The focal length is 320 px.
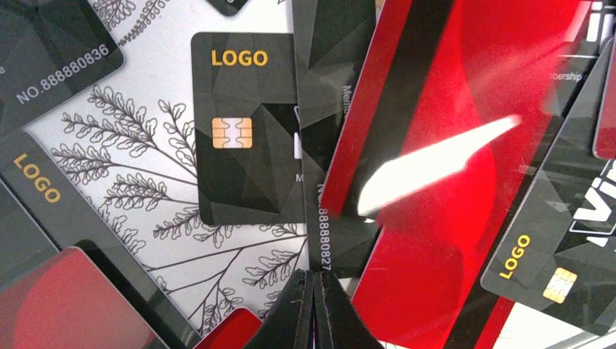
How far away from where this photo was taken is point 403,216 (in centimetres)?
9.4

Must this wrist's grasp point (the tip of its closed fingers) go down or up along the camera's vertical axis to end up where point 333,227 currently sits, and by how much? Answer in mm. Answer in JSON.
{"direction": "up", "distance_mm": 19}

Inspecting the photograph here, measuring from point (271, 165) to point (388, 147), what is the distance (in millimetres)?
34

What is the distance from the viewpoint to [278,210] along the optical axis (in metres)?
0.092

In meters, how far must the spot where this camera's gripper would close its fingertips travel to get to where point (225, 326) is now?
0.030

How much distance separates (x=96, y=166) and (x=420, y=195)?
0.305 ft

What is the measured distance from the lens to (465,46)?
0.288 feet

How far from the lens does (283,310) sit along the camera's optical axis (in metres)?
0.068

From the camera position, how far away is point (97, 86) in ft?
0.276

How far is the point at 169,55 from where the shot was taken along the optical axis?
84 mm

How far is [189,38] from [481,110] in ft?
0.278

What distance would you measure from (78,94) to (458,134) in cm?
10.6

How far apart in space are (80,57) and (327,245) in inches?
3.34

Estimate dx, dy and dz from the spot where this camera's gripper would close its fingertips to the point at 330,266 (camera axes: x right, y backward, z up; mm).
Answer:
(4, 0, 6)

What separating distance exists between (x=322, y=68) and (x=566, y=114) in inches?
2.98

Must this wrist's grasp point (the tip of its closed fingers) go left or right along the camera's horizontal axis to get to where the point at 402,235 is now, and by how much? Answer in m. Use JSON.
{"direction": "right", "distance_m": 0.026}

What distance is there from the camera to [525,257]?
100mm

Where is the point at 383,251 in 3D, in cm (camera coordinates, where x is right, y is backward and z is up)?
(2.3, -9.5, -2.4)

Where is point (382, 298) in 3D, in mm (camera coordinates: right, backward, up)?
(23, -98, -39)

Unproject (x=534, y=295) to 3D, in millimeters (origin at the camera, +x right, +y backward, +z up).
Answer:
(74, -103, -40)

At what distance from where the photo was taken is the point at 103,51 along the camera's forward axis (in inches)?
3.24

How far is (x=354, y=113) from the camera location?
0.088 meters
